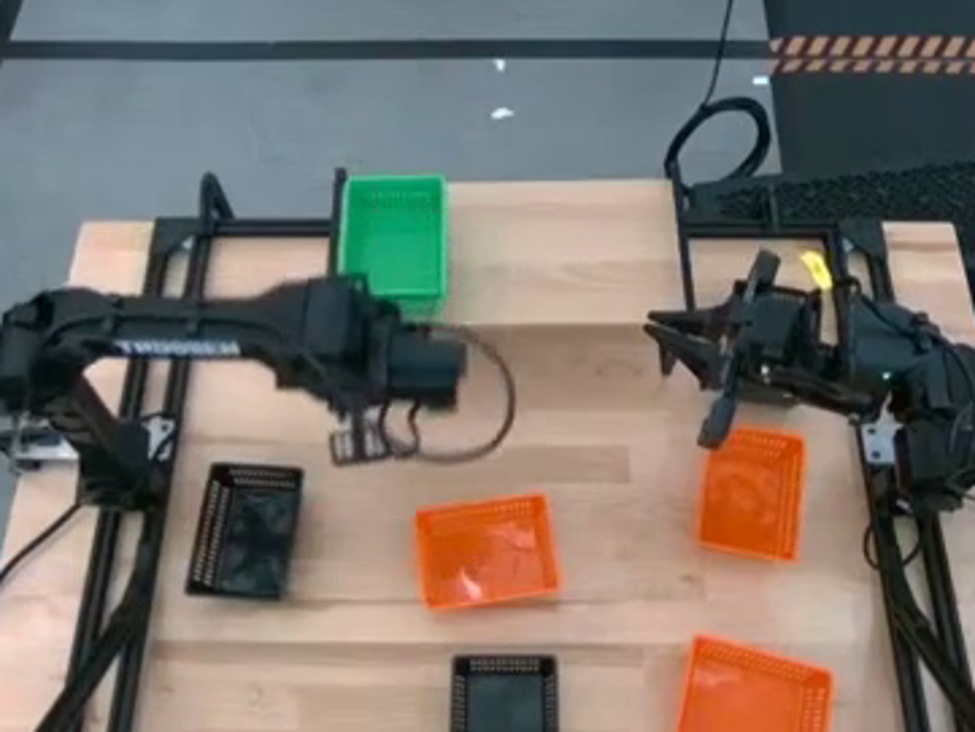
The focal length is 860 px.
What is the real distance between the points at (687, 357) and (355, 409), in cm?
31.3
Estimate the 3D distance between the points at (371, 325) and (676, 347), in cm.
27.0
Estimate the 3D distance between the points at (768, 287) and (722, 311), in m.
0.049
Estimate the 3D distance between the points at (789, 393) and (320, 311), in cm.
40.4
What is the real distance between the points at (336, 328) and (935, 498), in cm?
65.7
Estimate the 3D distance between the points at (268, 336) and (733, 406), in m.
0.378
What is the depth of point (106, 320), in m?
0.637
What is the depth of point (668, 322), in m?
0.783
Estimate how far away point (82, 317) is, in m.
0.636
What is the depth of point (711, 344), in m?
0.744
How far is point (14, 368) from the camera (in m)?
0.668
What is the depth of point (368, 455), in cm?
81.1
